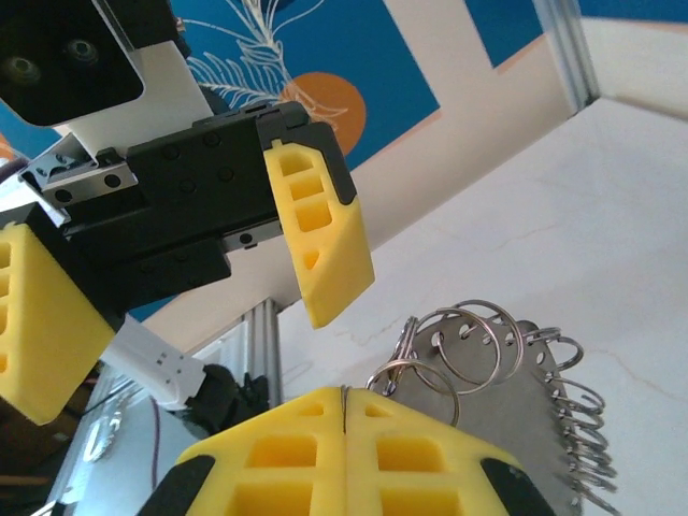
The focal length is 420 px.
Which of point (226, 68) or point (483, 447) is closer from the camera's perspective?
point (483, 447)

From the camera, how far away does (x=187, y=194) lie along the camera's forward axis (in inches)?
6.67

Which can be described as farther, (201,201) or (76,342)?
(201,201)

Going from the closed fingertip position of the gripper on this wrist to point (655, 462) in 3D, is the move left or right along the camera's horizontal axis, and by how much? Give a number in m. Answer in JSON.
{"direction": "right", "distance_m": 0.260}

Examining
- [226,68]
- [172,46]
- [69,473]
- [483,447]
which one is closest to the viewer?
[483,447]

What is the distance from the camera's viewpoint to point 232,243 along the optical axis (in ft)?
0.631

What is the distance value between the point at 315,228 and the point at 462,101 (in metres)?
0.708

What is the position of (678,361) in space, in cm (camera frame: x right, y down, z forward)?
(31.2, 9.6, 38.8)

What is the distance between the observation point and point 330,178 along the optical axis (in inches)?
5.41

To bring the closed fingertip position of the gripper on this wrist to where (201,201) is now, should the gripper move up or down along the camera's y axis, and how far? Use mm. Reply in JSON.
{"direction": "up", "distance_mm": 57}

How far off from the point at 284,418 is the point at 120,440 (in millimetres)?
956

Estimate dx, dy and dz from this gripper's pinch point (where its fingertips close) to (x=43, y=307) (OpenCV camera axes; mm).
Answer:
(-98, -17, 41)

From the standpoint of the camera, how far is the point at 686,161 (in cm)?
53.0

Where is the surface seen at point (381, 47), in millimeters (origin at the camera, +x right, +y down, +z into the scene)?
(64, -341, 682)

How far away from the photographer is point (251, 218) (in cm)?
18.5

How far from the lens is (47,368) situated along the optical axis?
0.416 feet

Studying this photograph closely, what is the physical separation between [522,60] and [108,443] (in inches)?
42.87

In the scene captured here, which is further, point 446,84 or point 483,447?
point 446,84

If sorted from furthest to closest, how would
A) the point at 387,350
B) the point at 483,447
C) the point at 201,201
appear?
the point at 387,350 → the point at 201,201 → the point at 483,447

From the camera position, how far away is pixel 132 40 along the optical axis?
132mm

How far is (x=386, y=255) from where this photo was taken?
77.1cm

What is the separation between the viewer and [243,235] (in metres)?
0.191

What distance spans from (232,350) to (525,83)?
745mm

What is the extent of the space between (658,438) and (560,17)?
641 millimetres

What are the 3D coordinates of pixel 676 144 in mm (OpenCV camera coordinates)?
(447, -151, 558)

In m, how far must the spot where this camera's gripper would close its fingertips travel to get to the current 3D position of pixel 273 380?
0.647

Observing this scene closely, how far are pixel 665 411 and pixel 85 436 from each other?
1.076 meters
